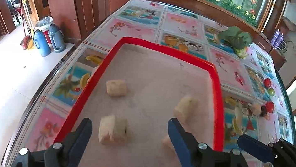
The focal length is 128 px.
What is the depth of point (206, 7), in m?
0.838
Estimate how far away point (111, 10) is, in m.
1.175
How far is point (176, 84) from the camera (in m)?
0.213
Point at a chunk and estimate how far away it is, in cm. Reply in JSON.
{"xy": [113, 131], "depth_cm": 13.0}
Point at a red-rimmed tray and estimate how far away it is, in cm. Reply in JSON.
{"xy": [217, 88], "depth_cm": 18.6}
